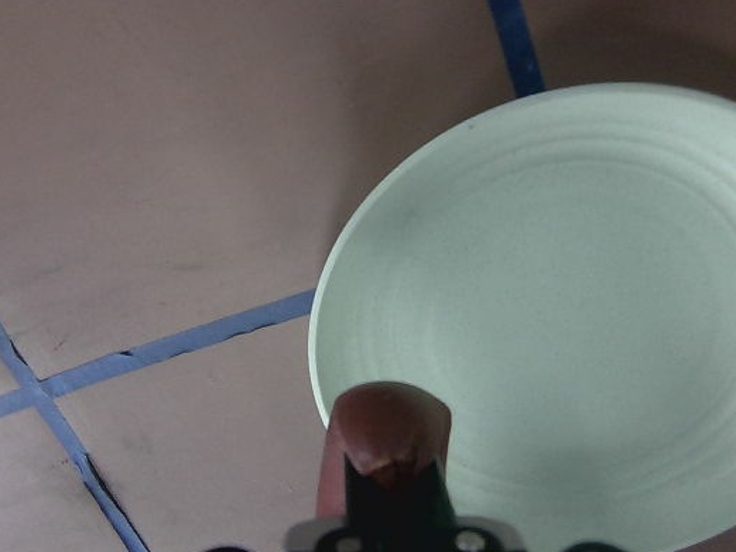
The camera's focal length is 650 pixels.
Query: Can you tell how far point (184, 93) is from the camera? Reply in plain English.
Result: That's 0.233 meters.
Query: Please report the distance between the lens and point (496, 497). Reply in plain English.
Result: Roughly 0.292 meters.
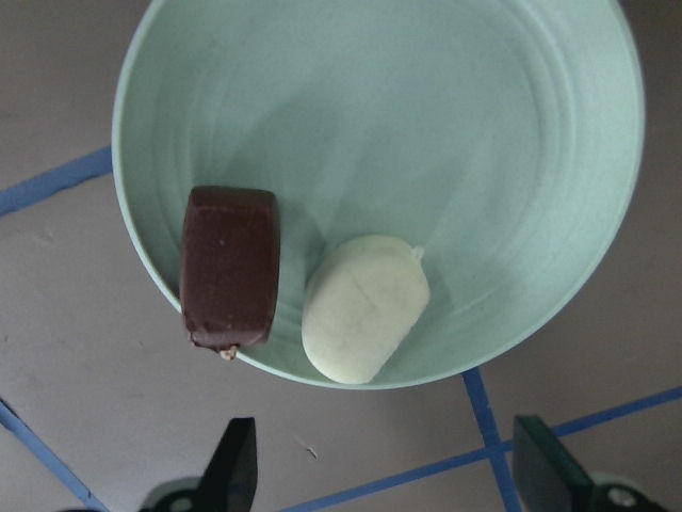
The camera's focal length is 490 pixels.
Query: Can you tell how far point (643, 412) is from the camera? Reply in plain English.
Result: That's 0.294 meters.
Query: Please report the distance between the lens and the cream-white bun at (364, 308). Reply in plain English.
Result: Roughly 0.198 meters.
